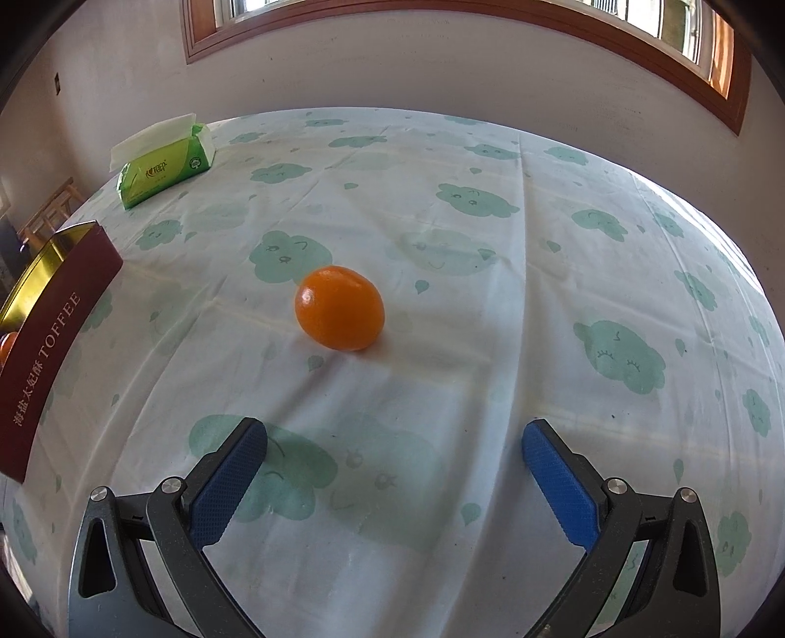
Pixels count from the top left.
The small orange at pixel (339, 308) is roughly 3.9 centimeters across.
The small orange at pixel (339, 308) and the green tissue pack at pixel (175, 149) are 34.2 centimeters apart.
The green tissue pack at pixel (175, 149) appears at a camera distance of 23.9 centimeters.
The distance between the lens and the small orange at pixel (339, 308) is 11.7 centimeters.
